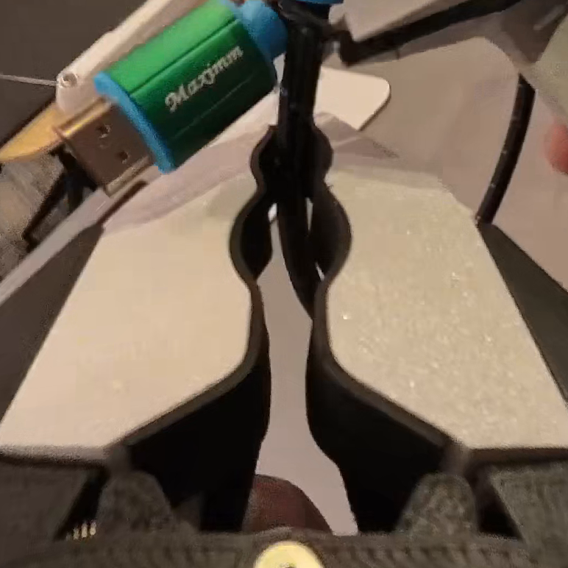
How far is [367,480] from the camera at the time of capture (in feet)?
0.258

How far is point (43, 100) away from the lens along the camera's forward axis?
381mm

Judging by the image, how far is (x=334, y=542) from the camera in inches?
2.25

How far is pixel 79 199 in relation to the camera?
214.3 centimetres

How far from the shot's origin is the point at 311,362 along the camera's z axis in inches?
3.32

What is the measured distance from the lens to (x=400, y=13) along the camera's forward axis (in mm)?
95

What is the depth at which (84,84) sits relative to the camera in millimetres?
371

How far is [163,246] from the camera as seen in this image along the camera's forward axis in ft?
0.296
